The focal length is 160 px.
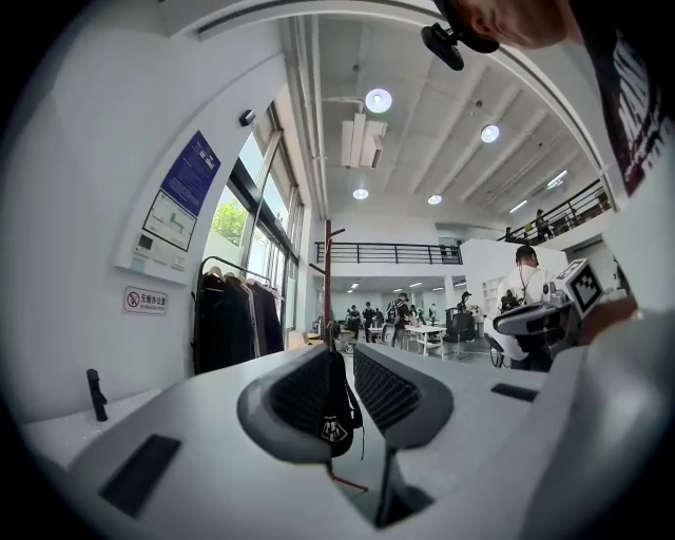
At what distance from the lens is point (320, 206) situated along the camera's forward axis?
552.4 centimetres

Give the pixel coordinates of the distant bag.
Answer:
[335, 405]

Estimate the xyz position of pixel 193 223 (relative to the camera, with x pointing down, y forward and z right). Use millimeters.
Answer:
(-255, 702, -825)

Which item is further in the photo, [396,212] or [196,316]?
[396,212]

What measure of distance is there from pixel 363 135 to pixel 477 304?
250.69 inches

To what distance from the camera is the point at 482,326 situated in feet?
13.199

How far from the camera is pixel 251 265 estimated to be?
2.043 m

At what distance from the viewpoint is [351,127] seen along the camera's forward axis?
2987 mm

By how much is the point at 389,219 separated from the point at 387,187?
137.6 centimetres

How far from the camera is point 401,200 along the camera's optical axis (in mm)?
6146

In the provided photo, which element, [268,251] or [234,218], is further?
[268,251]

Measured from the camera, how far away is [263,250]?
2409 mm

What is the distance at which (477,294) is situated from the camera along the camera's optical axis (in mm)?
4600

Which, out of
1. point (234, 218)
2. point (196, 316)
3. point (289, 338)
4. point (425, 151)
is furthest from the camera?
point (425, 151)

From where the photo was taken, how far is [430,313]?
533.2 cm

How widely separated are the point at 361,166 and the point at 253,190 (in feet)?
13.304

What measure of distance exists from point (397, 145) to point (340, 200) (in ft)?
9.721

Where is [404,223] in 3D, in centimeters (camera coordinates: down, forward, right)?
(-177.6, 592.4, 259.2)
